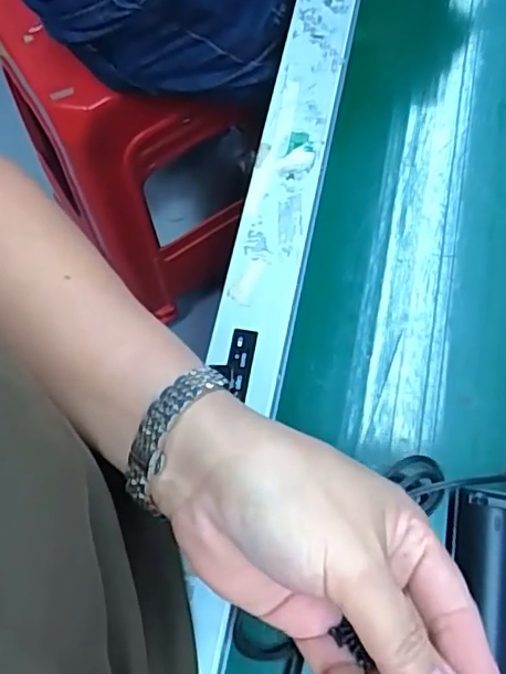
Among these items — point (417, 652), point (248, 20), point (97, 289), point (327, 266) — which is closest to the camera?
point (417, 652)

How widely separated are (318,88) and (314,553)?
0.294 m

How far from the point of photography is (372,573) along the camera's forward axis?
0.209 meters

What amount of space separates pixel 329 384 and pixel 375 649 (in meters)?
0.138

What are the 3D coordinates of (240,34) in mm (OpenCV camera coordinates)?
(-13, -294, 586)

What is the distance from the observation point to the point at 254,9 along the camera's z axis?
1.873ft

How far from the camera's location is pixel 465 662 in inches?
8.64

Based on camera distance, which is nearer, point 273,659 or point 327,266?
point 273,659

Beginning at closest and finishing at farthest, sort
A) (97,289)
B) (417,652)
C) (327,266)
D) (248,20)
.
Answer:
1. (417,652)
2. (97,289)
3. (327,266)
4. (248,20)

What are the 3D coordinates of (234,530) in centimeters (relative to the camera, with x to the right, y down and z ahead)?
(-0.7, 6.7, 21.7)

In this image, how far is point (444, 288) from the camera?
0.346 meters

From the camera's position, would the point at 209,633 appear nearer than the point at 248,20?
Yes

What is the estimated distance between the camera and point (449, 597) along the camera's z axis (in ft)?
0.755

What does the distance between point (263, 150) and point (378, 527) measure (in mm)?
242

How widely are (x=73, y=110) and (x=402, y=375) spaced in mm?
534

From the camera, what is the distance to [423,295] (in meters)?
0.343

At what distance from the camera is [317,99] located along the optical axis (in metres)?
0.384

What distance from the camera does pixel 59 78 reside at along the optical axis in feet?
2.328

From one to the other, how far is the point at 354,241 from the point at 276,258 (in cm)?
5.2

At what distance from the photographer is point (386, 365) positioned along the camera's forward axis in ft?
1.086

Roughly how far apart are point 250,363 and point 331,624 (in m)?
0.137

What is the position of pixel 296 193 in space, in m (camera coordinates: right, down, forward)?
(0.025, -0.086, 0.364)
